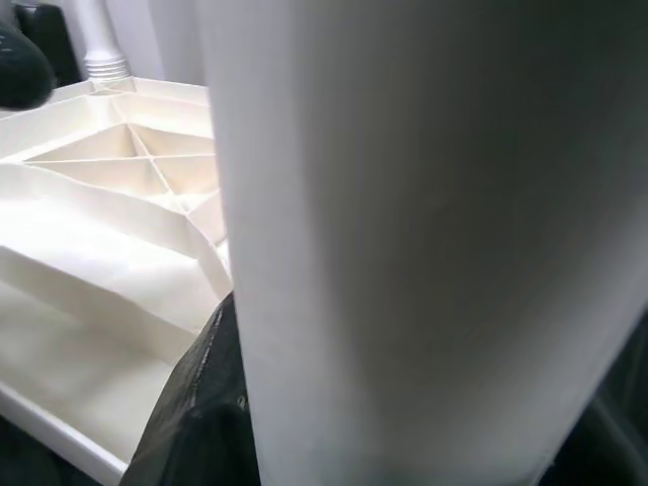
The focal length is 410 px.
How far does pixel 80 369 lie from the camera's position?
180 mm

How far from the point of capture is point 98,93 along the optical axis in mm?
440

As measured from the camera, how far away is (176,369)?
0.210 feet

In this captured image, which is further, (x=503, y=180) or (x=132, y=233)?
(x=132, y=233)

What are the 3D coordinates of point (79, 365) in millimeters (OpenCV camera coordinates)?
(-109, 56, 181)

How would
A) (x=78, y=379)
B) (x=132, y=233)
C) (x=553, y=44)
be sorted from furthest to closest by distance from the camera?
(x=132, y=233)
(x=78, y=379)
(x=553, y=44)

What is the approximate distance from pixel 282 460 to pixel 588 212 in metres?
0.053

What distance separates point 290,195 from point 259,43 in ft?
0.056

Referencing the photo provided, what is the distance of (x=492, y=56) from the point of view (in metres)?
0.041

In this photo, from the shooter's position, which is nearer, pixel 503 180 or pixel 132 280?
pixel 503 180

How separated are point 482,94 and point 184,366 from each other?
0.055 meters

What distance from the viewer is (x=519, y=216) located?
0.047 metres

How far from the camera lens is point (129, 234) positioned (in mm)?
262

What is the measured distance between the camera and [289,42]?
0.043 m

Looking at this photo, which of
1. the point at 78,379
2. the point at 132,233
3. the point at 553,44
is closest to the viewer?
the point at 553,44

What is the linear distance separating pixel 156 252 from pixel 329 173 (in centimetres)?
22.5

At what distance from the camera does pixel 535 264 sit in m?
0.050

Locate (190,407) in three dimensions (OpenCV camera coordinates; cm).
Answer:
(-1.9, 2.4, 5.7)

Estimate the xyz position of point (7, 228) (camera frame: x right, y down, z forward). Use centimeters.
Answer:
(-19.9, -0.6, 25.7)

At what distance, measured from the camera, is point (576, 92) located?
0.043m

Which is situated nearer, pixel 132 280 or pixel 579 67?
pixel 579 67
